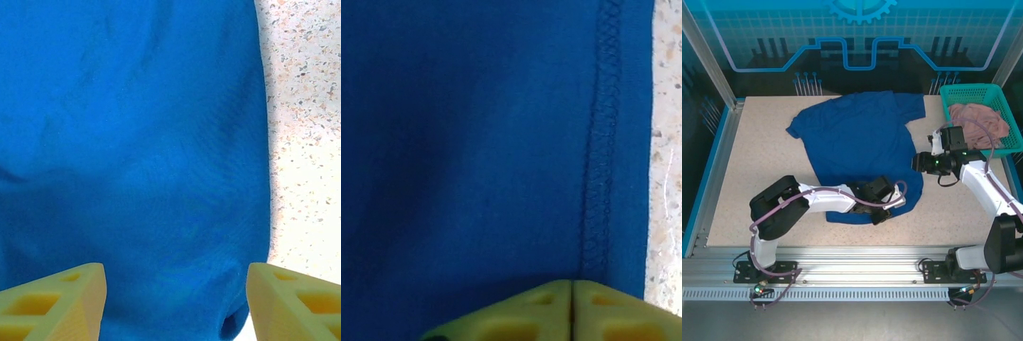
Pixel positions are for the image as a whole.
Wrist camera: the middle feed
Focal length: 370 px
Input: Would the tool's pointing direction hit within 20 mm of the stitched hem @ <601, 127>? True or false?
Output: false
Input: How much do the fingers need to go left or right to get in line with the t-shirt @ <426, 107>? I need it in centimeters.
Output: 3.7 cm to the left
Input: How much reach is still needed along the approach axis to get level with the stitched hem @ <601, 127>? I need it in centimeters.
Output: 2.1 cm
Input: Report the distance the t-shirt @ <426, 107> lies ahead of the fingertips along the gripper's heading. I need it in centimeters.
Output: 2.0 cm
